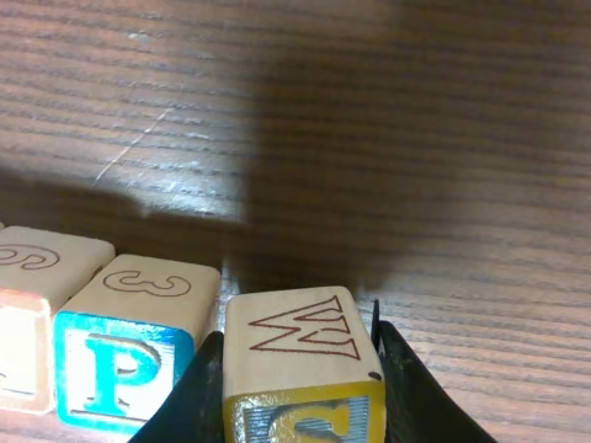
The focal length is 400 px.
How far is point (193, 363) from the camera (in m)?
0.07
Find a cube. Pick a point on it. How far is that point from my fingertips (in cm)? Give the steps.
Where the fingertips would meet: pixel (289, 366), depth ≈ 9.5 cm
Cube: pixel (303, 380), depth ≈ 7.1 cm
Ahead = object depth - fingertip depth = 7.1 - 9.5 = -2.4 cm
Right of the fingertips ≈ 0.3 cm
Down from the fingertips ≈ -0.6 cm
Distance = √(ahead² + right² + down²) = √((-2.4)² + 0.3² + (-0.6)²) = 2.5 cm
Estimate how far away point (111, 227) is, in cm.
10.7
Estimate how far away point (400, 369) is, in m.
0.07
